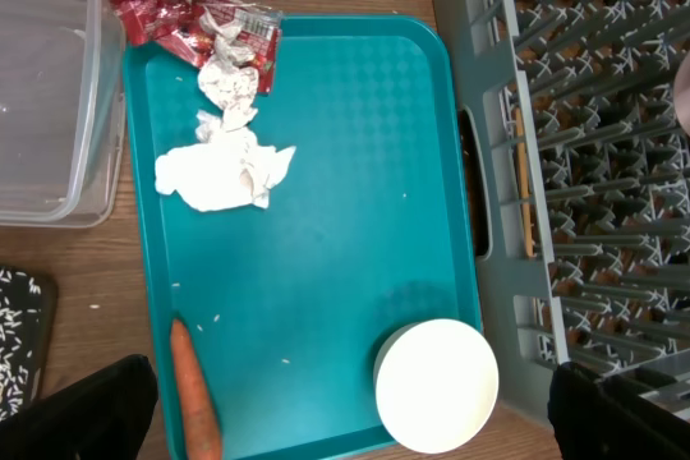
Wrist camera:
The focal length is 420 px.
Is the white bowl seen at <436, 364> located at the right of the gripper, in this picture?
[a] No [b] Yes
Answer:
[b]
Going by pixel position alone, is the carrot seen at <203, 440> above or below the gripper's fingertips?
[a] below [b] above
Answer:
[a]
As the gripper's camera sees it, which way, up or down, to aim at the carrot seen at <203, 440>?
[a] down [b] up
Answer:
[a]
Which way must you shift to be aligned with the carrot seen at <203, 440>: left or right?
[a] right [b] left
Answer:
[b]
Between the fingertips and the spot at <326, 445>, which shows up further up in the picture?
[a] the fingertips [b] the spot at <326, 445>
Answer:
[a]
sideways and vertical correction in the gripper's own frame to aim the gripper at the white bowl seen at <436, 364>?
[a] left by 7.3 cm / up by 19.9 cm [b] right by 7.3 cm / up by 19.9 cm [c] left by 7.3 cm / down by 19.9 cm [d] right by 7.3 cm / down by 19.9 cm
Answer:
[d]
